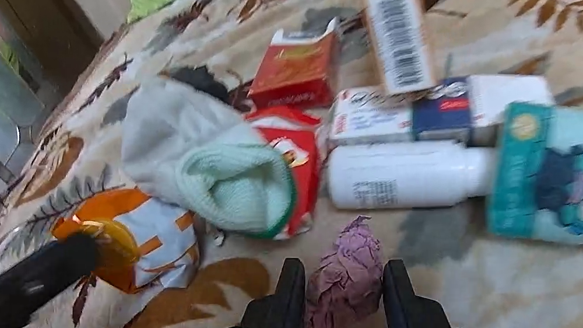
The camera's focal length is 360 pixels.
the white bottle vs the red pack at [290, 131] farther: The red pack.
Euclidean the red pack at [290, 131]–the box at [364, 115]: 5cm.
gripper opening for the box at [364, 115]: 4cm.
